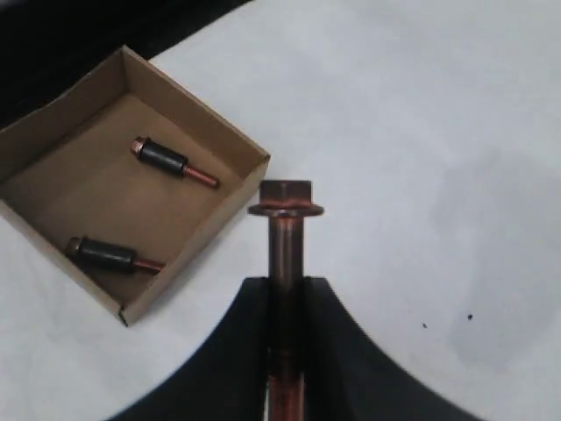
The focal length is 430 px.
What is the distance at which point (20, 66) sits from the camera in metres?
0.37

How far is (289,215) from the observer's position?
105mm

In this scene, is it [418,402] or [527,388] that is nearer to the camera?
[418,402]

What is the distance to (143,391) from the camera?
28.1 centimetres

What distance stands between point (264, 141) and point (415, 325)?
0.20 m

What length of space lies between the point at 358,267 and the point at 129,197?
190mm

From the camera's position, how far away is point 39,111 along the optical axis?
30.9 centimetres

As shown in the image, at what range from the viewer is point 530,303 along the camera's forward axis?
367 millimetres

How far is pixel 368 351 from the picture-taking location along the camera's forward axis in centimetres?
8.0

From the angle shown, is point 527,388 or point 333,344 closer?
point 333,344

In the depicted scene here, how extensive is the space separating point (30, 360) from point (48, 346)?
0.041 ft

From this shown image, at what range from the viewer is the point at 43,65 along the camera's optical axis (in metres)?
0.38

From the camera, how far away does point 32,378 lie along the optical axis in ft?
0.89

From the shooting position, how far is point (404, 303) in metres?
0.34

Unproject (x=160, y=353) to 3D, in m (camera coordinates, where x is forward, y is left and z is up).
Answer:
(0.293, 0.081, -0.109)

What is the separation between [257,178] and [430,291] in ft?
0.55

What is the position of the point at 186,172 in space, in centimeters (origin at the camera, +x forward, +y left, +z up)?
(34.7, 7.6, 1.6)

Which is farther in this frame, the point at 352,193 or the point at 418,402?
the point at 352,193

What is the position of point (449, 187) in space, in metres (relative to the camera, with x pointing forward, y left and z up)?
(0.402, -0.155, 0.004)

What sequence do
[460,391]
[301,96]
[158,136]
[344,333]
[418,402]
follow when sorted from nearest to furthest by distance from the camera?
1. [418,402]
2. [344,333]
3. [460,391]
4. [158,136]
5. [301,96]

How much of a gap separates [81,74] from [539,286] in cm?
44.1

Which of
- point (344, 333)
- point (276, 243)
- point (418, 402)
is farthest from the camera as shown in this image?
point (276, 243)

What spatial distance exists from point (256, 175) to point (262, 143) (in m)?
0.07
